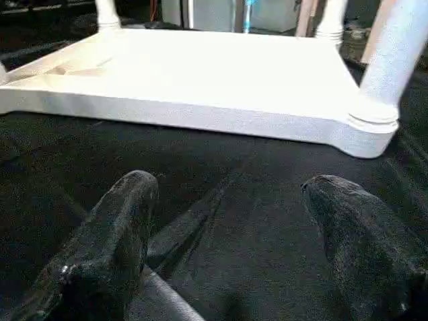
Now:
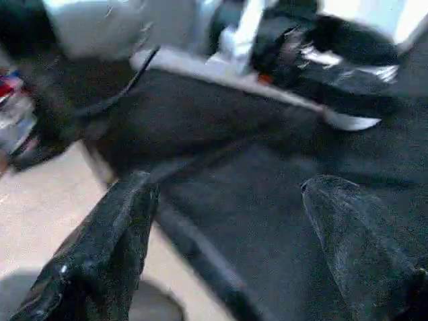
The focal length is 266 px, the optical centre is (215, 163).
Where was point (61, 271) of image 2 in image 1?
on the gripper
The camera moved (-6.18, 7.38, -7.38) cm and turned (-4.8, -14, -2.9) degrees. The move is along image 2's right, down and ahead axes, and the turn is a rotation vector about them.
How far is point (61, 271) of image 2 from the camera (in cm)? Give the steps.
Same point in image 1: it moves with the camera, so can't triangulate
Estimated depth ≈ 6.0 cm
